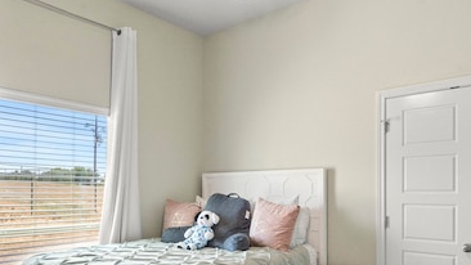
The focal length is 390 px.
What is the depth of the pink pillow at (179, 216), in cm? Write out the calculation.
Edges: (163, 209), (201, 209)
True size ≈ 34.1 cm
Apparent size = 201 − 163 = 38 px
Depth = focal length × true size / apparent size = 390 × 34.1 / 38 = 350.0 cm
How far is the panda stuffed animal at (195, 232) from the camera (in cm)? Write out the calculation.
Edges: (215, 213), (187, 249)
True size ≈ 35.5 cm
Apparent size = √((215 − 187)² + (249 − 213)²) = 46 px
Depth = focal length × true size / apparent size = 390 × 35.5 / 46 = 301.0 cm
